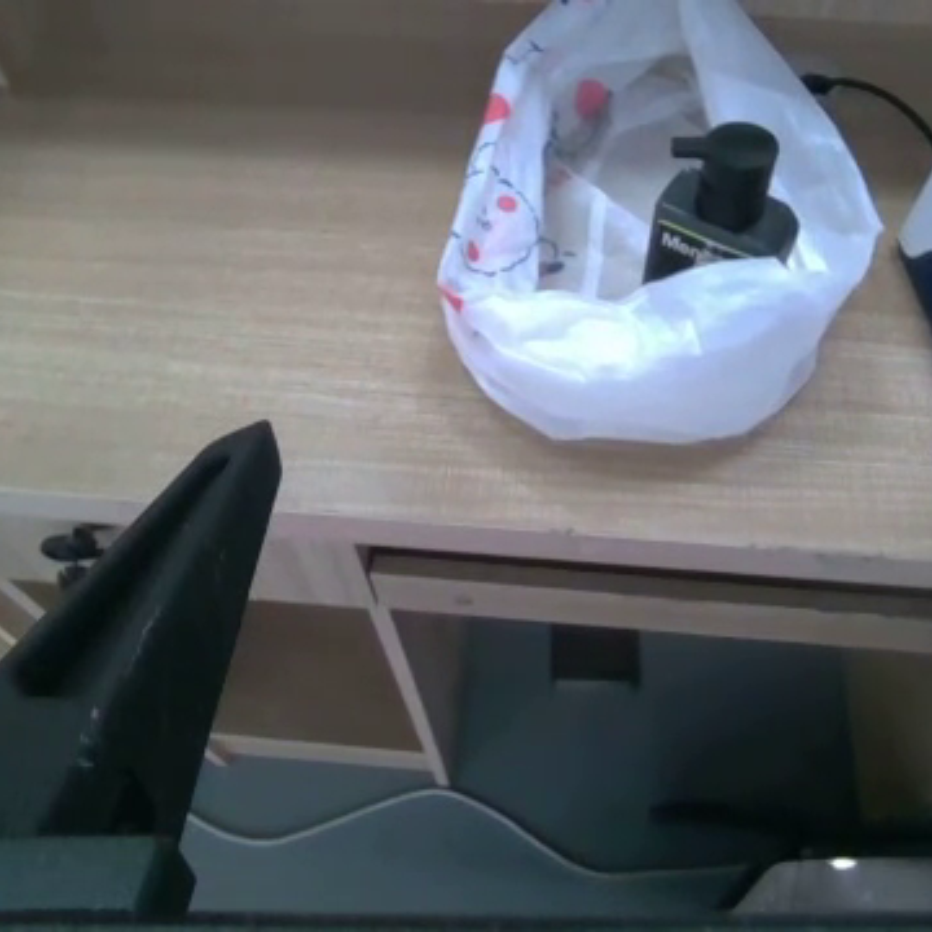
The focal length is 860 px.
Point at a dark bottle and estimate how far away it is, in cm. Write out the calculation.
Pixel: (718, 218)
Edges: (703, 137), (722, 258)
Apparent span = √((722 - 703)² + (258 - 137)²) = 122 px
True span ≈ 5.3 cm
Depth = focal length · true span / apparent span = 860 · 5.3 / 122 = 37.4 cm
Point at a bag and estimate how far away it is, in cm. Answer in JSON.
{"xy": [671, 361], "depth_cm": 37.9}
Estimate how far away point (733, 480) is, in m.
0.425
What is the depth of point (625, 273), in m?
0.498
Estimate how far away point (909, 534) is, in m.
0.411
